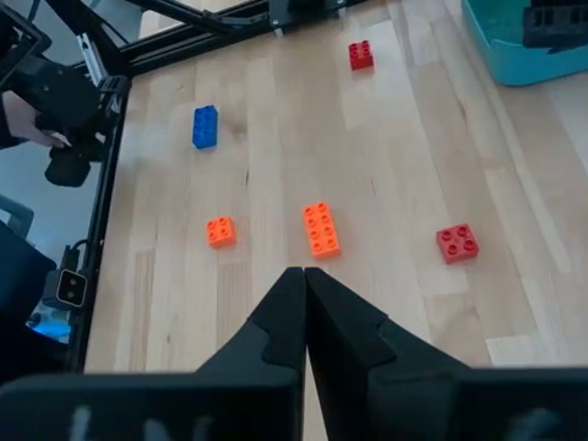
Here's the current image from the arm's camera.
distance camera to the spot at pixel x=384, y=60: 58.1 cm.
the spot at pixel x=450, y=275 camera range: 42.8 cm.
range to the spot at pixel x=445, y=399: 4.2 cm.
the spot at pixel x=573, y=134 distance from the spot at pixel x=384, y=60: 25.7 cm.
